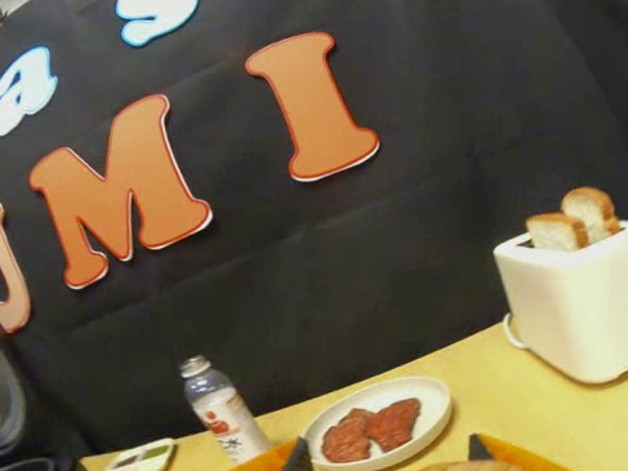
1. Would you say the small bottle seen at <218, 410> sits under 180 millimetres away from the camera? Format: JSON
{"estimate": false}
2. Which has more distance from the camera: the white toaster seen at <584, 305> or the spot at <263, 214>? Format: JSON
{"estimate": "spot at <263, 214>"}
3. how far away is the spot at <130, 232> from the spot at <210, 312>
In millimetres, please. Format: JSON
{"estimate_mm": 219}
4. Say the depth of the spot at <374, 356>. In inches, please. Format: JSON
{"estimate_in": 27.3}
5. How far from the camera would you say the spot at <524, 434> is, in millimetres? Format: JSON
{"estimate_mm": 314}
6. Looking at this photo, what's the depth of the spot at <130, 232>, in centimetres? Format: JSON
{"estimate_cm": 70.3}
